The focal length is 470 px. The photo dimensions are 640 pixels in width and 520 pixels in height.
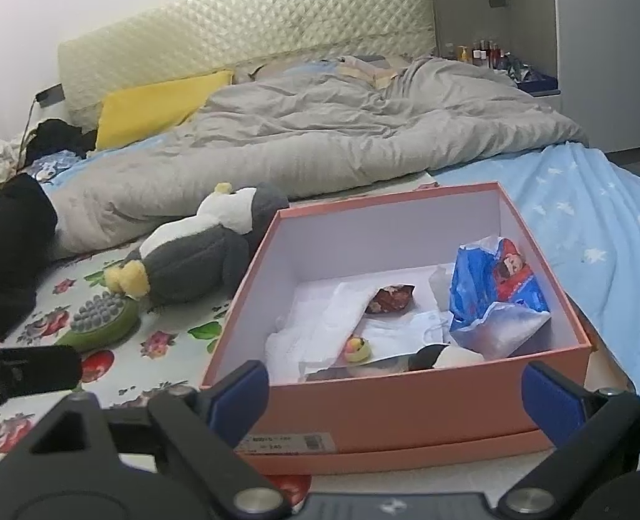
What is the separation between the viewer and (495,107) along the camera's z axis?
3.420ft

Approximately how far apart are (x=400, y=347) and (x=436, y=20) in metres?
1.964

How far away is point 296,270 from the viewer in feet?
2.196

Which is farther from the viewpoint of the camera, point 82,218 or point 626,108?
point 626,108

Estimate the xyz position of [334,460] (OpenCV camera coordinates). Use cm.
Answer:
(0.8, 17.2, 37.3)

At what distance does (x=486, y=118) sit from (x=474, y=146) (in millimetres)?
153

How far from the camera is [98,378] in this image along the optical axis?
1.910 ft

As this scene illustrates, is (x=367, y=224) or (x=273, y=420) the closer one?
(x=273, y=420)

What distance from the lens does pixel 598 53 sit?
5.407 feet

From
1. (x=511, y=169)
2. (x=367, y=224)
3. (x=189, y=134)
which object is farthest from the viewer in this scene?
(x=189, y=134)

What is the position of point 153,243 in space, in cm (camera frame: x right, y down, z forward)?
(-24.3, -2.3, 64.6)

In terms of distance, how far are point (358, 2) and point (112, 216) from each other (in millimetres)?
1539

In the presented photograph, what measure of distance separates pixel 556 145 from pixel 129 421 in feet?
3.498

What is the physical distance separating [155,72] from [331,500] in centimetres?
222.3

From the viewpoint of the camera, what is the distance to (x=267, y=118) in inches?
47.48

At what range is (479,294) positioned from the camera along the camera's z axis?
0.457 meters

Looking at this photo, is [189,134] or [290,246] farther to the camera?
[189,134]

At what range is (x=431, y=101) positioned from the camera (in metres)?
1.129

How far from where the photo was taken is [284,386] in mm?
335

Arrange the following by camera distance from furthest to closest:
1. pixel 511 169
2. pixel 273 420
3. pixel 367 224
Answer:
pixel 511 169
pixel 367 224
pixel 273 420

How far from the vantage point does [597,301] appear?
1.597 ft

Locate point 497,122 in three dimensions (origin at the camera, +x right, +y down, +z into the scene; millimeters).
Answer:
(389, -310, 950)

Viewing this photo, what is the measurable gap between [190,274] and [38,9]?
212.9 cm
